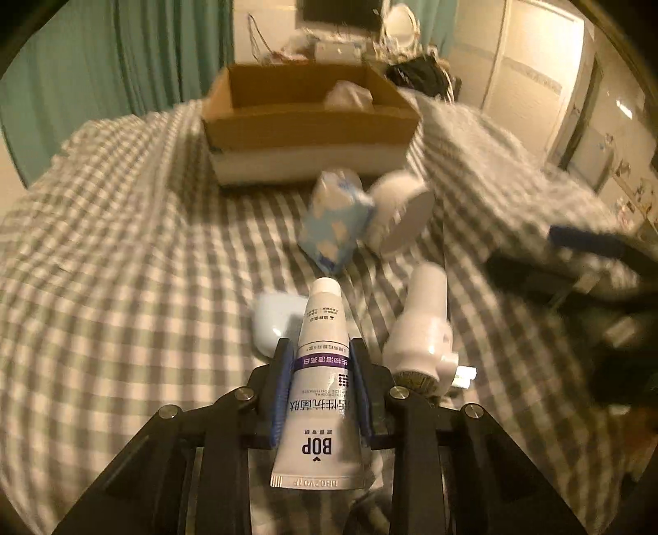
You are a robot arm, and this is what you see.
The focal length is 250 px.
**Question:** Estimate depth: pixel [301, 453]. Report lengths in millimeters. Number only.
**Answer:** 71

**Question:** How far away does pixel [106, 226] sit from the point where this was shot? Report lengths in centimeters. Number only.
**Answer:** 16

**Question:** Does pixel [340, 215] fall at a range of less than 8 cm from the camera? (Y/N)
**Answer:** N

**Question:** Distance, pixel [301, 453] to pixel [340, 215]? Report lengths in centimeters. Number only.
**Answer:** 16

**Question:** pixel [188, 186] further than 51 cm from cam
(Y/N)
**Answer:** N

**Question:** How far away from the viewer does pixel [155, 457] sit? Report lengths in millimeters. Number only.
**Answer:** 45

